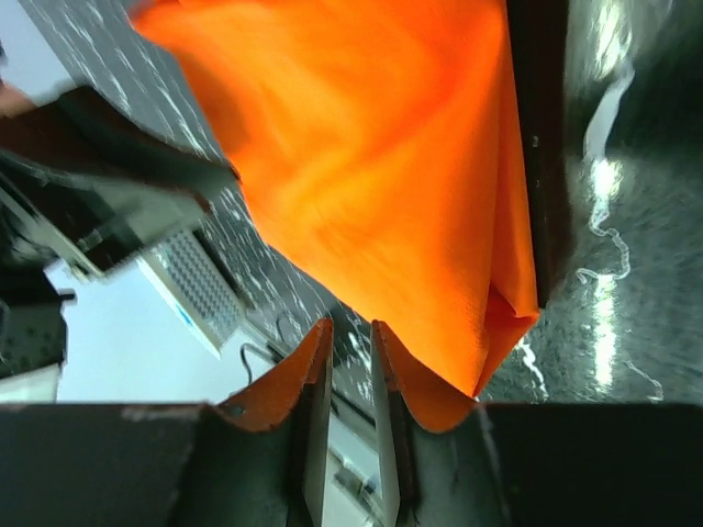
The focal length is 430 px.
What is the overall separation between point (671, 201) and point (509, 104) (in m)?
0.051

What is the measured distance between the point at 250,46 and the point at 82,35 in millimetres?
393

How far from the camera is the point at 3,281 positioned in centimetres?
30.5

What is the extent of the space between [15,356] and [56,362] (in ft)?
0.118

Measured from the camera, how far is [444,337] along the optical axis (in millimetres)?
186

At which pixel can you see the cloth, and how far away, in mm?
[374, 143], 159 mm

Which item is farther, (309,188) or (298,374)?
(309,188)

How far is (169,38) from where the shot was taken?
21.6 centimetres

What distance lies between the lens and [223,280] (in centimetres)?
70.1

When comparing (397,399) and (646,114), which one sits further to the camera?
(646,114)

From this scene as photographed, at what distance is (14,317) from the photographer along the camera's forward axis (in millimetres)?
302

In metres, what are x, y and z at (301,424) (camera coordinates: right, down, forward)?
(-0.008, 0.023, 0.064)

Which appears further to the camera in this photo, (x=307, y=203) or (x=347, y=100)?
(x=307, y=203)

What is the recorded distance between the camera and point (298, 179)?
0.223m

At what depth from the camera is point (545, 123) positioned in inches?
5.02

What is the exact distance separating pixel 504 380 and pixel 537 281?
3.63 inches

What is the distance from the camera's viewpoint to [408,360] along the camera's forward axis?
10.2 centimetres

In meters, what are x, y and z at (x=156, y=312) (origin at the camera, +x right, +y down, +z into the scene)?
(-0.416, 0.092, 0.894)
